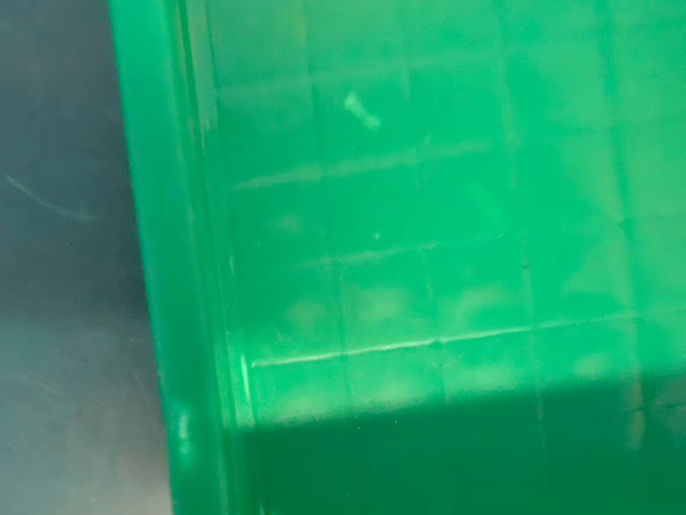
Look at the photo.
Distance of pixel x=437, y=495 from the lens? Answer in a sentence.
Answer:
It's 175 mm away.
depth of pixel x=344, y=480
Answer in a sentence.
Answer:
It's about 168 mm away.
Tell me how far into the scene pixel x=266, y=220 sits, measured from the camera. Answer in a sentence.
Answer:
It's 159 mm away.
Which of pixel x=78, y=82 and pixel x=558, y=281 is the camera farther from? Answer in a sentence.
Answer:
Pixel x=558, y=281 sits farther back.
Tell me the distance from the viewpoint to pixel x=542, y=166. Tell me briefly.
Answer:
Around 176 mm.
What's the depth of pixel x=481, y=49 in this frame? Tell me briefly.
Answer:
Depth: 171 mm.
